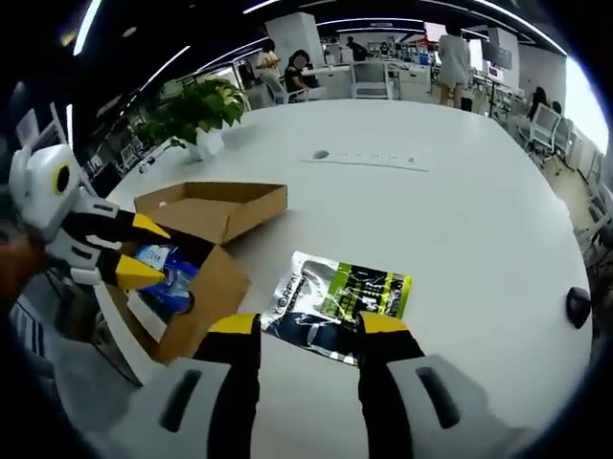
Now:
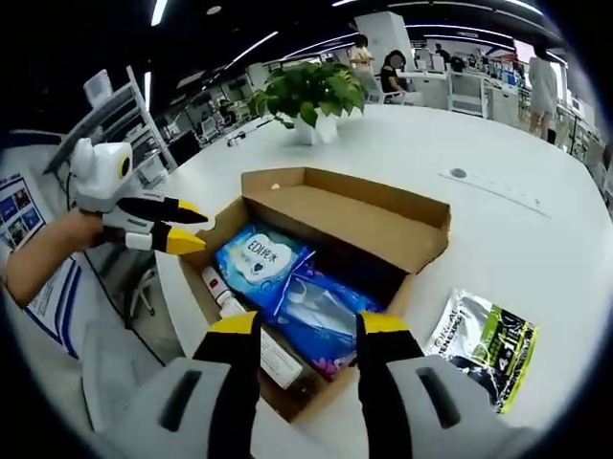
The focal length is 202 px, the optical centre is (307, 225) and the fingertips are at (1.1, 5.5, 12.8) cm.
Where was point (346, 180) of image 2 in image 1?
[213, 186]
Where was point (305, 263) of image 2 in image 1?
[172, 256]
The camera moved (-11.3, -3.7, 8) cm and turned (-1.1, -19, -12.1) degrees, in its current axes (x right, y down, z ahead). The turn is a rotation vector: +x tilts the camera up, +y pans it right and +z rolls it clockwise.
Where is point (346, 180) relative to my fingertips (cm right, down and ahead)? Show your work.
Same point in image 1: (213, 186)
Lens distortion: too large to triangulate
Estimated depth ≈ 35.0 cm
Right of the camera ≈ 6.9 cm
Down from the camera ≈ -8.2 cm
Offset = (right, down, depth) − fingertips = (6.9, -8.2, 35.0) − (1.1, 5.5, 12.8) = (5.8, -13.7, 22.2) cm
Between the fingers? no
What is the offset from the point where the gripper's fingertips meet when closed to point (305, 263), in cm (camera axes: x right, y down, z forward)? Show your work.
Same point in image 1: (172, 256)
Lens distortion: too large to triangulate
Estimated depth ≈ 23.1 cm
Right of the camera = (x − centre x) × depth ÷ focal length = (305 − 307) × 23.1 ÷ 202 = -0.2 cm
Down from the camera = (y − centre y) × depth ÷ focal length = (263 − 225) × 23.1 ÷ 202 = 4.3 cm
Offset = (right, down, depth) − fingertips = (-0.2, 4.3, 23.1) − (1.1, 5.5, 12.8) = (-1.3, -1.2, 10.3) cm
Between the fingers? no
